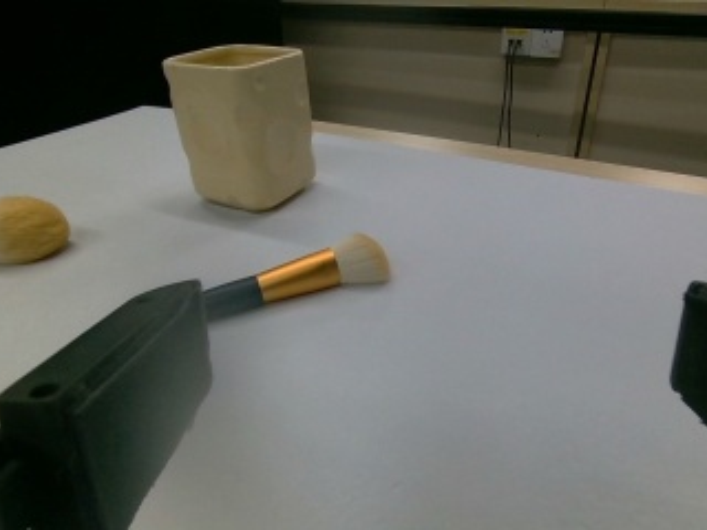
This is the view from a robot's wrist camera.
Query: What's the range from the camera to the surface at x=476, y=69 (cm)?
Result: 142.9 centimeters
Query: Compared to the surface at x=166, y=403, how much farther from the lens is the surface at x=237, y=327 (cm)?
Result: 18.8 centimeters
Query: Has the surface at x=281, y=69 got more than 43 centimeters of space between it and the camera? (yes/no)
Result: no
Query: Need to know if the surface at x=484, y=277 is further from the camera than the surface at x=235, y=497. (yes/no)
Result: yes
